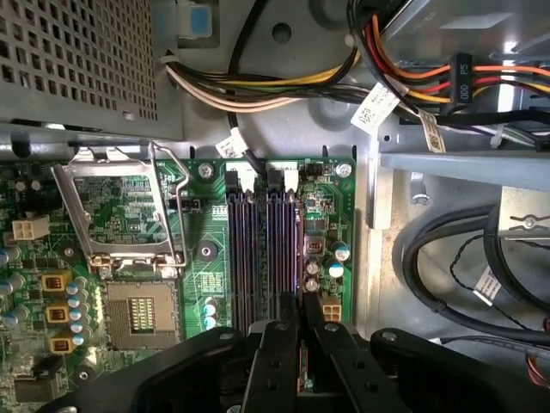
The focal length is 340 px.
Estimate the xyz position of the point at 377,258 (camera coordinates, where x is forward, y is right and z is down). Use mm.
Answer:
(201, 60, 28)

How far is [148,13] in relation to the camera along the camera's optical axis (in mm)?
134

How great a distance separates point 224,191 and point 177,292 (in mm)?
62

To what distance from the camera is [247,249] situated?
0.180 meters

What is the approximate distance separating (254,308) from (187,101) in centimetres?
11.7

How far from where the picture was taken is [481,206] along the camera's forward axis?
190 mm

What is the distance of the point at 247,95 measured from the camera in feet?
0.554

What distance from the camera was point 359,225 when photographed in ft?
0.634

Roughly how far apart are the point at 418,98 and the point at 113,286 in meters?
0.180

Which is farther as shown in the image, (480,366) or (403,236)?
(403,236)

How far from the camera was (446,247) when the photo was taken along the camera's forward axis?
0.201 m

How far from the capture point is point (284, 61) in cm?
17.7

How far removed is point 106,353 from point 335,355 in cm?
15.6

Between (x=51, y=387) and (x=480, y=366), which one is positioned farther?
(x=51, y=387)

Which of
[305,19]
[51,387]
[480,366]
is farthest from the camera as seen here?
[51,387]

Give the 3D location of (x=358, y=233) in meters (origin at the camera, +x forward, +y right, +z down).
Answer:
(0.195, 0.048, 0.013)

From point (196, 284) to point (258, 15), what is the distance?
0.146 meters

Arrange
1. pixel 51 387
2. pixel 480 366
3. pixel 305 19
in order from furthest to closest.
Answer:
pixel 51 387 > pixel 305 19 > pixel 480 366

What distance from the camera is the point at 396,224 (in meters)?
0.198

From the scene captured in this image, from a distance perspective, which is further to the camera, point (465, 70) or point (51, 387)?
point (51, 387)

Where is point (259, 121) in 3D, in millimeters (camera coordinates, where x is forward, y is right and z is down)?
(182, -8, -47)

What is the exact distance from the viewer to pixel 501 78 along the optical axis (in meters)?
0.155

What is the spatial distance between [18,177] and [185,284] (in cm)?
10.3
